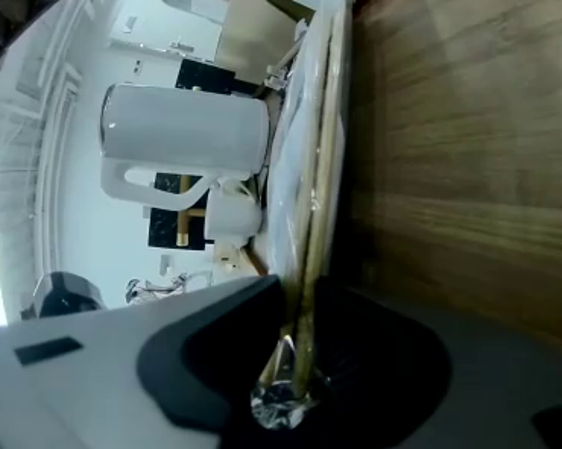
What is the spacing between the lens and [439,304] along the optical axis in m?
0.09

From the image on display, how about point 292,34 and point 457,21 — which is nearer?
point 457,21

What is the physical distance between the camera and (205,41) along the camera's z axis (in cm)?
246.3

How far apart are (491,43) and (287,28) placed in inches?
25.84

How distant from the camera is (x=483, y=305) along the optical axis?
0.241 feet

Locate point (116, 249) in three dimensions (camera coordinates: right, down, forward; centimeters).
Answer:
(-220.4, 42.1, 284.5)

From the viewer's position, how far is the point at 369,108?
0.431 ft

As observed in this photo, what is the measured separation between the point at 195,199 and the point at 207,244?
0.27 m

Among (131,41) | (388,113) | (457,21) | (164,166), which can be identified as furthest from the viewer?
(131,41)

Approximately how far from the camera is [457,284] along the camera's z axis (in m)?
0.09

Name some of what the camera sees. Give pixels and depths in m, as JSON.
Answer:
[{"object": "white kettle", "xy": [187, 135], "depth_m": 0.314}]

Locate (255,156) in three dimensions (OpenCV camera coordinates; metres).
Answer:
(-0.042, -0.109, 0.363)

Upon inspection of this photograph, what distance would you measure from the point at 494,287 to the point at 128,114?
0.40m

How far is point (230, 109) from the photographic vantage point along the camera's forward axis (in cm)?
33.0

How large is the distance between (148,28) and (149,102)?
3.50 meters

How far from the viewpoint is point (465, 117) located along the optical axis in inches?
2.89

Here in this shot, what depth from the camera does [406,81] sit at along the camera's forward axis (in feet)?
0.33

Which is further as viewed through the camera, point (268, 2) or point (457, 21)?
point (268, 2)
